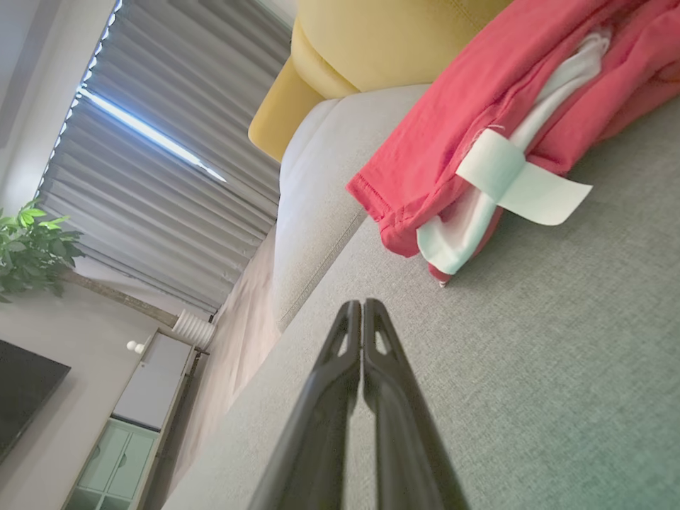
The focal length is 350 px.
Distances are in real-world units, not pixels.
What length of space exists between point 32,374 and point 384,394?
318.6cm

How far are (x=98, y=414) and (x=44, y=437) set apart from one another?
1.130 ft

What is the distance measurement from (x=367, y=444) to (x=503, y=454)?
84 millimetres

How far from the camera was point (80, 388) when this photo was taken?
8.274ft

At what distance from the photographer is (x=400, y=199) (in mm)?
251

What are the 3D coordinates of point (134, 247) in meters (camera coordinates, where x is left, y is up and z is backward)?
(2.154, 0.073, -3.773)

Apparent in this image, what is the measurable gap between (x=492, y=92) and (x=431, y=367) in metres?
0.148

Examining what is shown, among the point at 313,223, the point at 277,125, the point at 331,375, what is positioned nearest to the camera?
the point at 331,375

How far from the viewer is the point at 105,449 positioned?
1.947 m

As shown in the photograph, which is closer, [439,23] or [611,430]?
[611,430]

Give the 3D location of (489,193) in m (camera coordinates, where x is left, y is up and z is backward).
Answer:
(-0.073, 0.030, -0.168)

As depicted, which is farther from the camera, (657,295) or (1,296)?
(1,296)

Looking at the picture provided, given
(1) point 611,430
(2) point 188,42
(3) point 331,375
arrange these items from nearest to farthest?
(3) point 331,375
(1) point 611,430
(2) point 188,42

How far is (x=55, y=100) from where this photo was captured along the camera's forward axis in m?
3.198

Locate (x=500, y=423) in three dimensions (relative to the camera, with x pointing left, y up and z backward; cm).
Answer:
(-6.9, -7.3, -14.1)

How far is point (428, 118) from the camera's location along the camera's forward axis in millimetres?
242

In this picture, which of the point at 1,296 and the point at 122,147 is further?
the point at 122,147

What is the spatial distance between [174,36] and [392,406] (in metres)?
3.919

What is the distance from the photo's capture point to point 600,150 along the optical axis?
0.565ft

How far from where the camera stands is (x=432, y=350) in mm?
194

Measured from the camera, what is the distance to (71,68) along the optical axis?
10.246 ft

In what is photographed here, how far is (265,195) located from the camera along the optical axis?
147.64 inches

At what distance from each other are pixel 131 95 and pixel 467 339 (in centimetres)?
394.8
